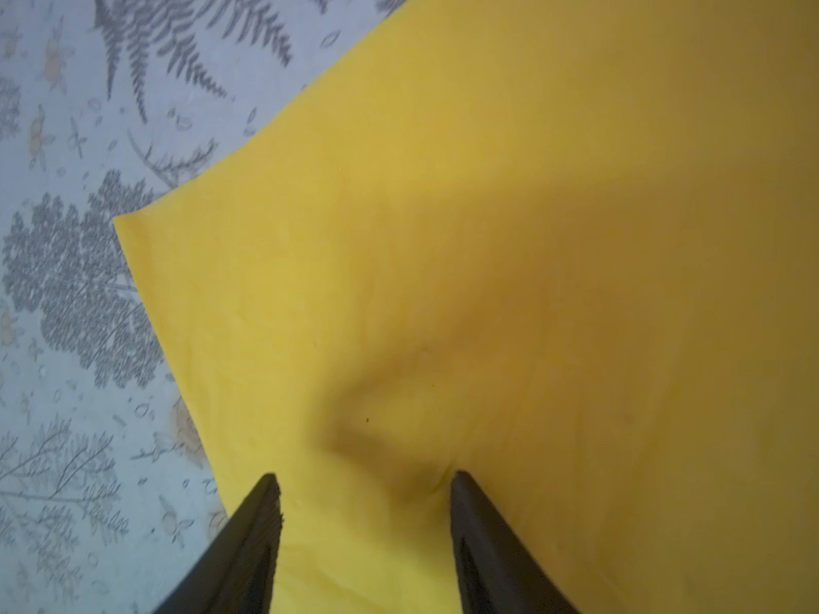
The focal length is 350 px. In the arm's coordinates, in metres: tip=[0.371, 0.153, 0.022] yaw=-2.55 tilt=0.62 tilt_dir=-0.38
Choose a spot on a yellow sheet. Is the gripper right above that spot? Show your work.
Yellow sheet: pixel (518, 212)
Spot straight below the gripper: (375, 476)
Offset right in the image ≈ 0.041 m
Offset up in the image ≈ 0.071 m
Image right, in the arm's axes = (cos(yaw), sin(yaw)) = (cos(-2.55), sin(-2.55)) = (-0.830, -0.558)
Image up, in the arm's axes = (-sin(yaw), cos(yaw)) = (0.558, -0.830)
Move = offset right · image right + offset up · image up = 0.041 · (-0.830, -0.558) + 0.071 · (0.558, -0.830) = (0.006, -0.082) m
Target = tip + move = (0.371, 0.153) + (0.006, -0.082) = (0.377, 0.071) m
Distance to move = √(0.006² + (-0.082)²) = 0.082 m
Lined up (within 0.02 m)? 0.082 ≥ 0.02, so no
